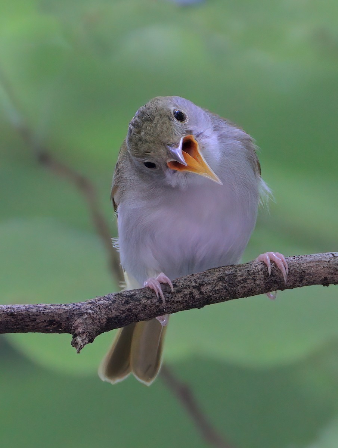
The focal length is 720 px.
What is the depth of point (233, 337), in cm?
30.3
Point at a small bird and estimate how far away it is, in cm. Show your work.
Location: (179, 212)
Opposite edges: (136, 376), (206, 109)
Span in the image = √((206 − 136)² + (376 − 109)²) = 276 px
Physical span ≈ 9.2 cm
Depth = focal length × physical span / span in the image = 720 × 9.2 / 276 = 24.0 cm
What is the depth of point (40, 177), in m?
0.315
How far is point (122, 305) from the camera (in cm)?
20.8
